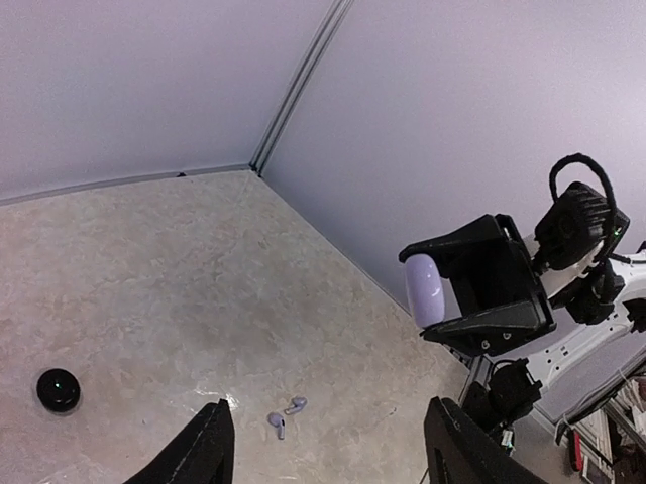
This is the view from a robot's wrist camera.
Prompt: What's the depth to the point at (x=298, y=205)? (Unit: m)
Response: 0.921

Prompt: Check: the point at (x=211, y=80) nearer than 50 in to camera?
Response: Yes

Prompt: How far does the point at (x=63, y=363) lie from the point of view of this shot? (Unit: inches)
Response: 12.2

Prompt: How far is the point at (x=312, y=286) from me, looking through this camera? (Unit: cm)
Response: 64.6

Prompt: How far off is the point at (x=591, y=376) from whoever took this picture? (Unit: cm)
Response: 59.8

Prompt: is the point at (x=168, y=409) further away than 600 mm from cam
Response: No

